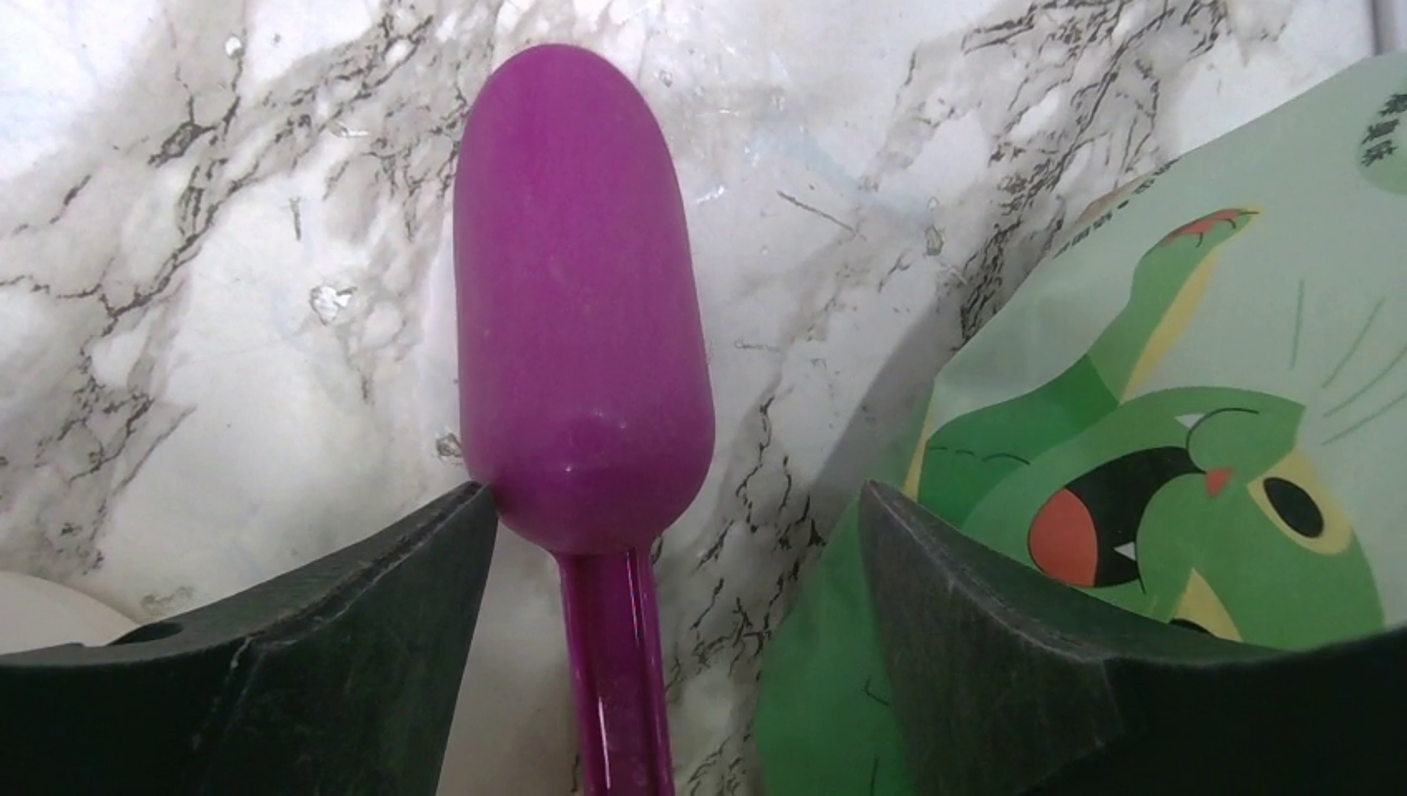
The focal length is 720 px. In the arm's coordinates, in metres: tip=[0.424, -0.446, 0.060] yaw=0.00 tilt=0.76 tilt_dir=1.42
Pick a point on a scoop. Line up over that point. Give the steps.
Scoop: at (583, 364)
Spot straight below the gripper: (672, 491)
Error right in the image ≈ -0.018 m
Error up in the image ≈ 0.028 m
Image right, in the arm's axes = (cos(yaw), sin(yaw)) = (cos(0.00), sin(0.00)) = (1.000, 0.000)
Image up, in the arm's axes = (-sin(yaw), cos(yaw)) = (0.000, 1.000)
Move = error right × image right + error up × image up = -0.018 × (1.000, 0.000) + 0.028 × (0.000, 1.000) = (-0.018, 0.028) m
Target = tip + move = (0.424, -0.446) + (-0.018, 0.028) = (0.406, -0.418) m
Distance to move = √((-0.018)² + 0.028²) = 0.033 m
Lined up before the move (within 0.02 m)? 0.033 ≥ 0.02, so no
